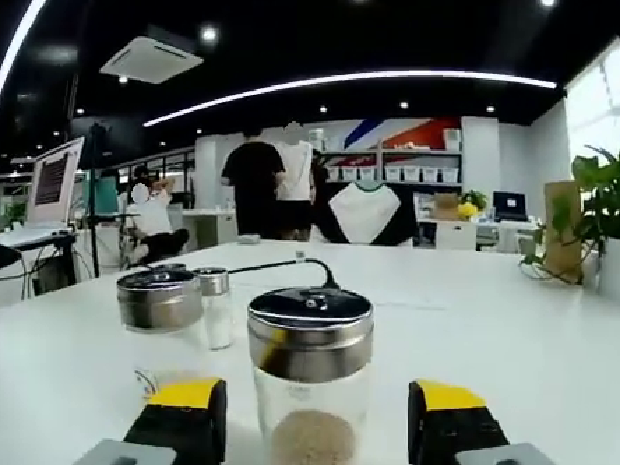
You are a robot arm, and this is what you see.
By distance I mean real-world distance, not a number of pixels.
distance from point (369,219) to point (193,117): 17.4 feet
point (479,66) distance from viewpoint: 9.9 feet
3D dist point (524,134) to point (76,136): 19.2 feet
